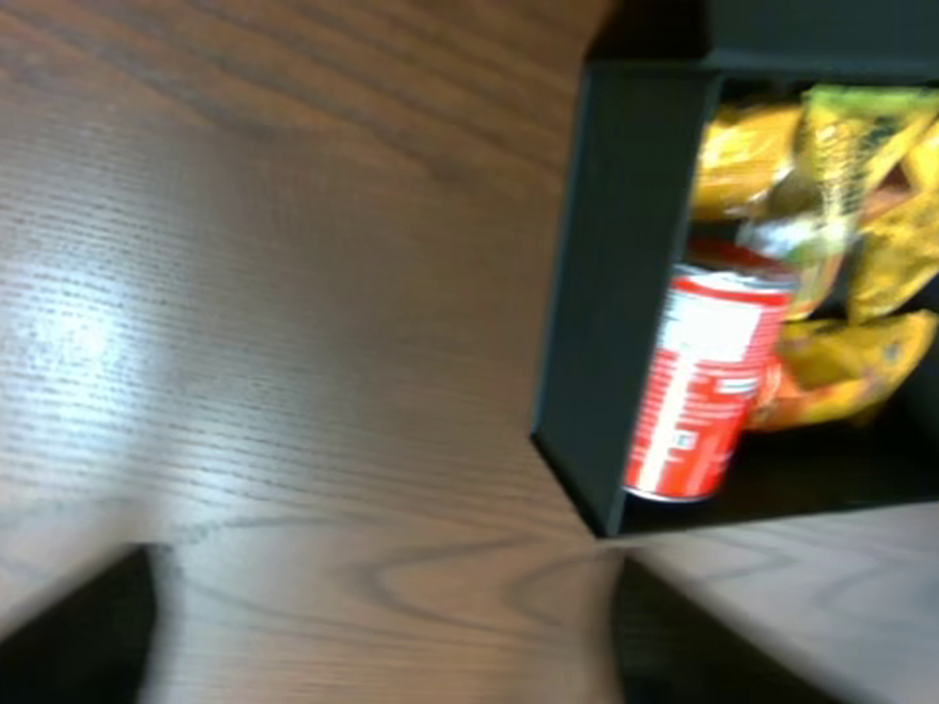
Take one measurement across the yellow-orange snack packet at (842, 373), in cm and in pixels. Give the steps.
Actual size ≈ 4.8 cm
Opposite edges: (838, 320), (846, 416)
Size in the image = √((846 - 838)² + (416 - 320)²) = 96 px
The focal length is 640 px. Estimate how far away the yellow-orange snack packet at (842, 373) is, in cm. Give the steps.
Distance = focal length × actual size / size in the image = 640 × 4.8 / 96 = 32.0 cm
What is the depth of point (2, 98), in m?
0.23
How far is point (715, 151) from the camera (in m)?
0.25
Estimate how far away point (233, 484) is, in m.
0.32
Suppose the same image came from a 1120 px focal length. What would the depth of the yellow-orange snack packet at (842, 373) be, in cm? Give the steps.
Distance = focal length × actual size / size in the image = 1120 × 4.8 / 96 = 56.0 cm
